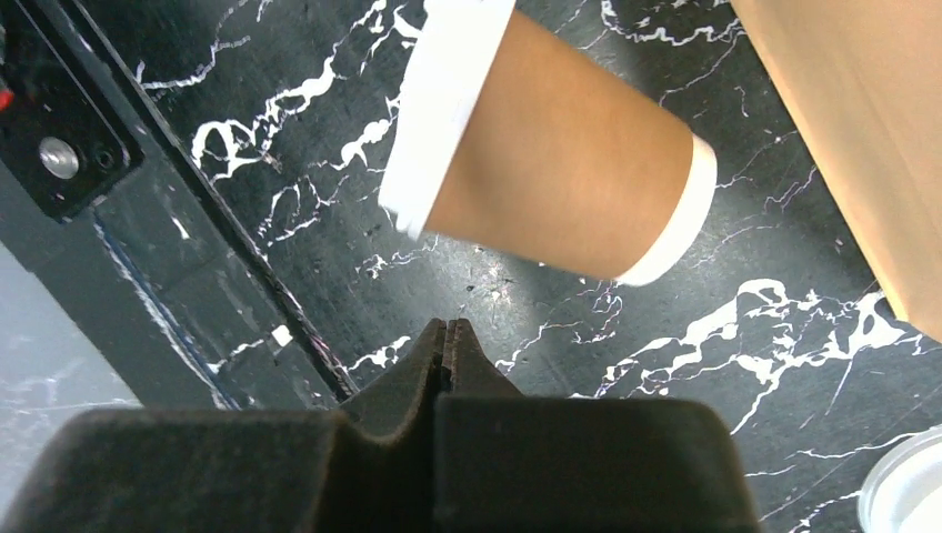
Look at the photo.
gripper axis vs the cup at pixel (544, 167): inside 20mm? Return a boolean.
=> False
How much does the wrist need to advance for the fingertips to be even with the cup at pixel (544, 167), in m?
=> Looks like 0.033m.
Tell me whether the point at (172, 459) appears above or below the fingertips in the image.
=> In the image, the point at (172, 459) is below the fingertips.
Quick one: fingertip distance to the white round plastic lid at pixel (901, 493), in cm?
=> About 24.1cm straight-line.
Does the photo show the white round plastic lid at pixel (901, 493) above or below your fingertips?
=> The white round plastic lid at pixel (901, 493) appears below the fingertips in the photo.
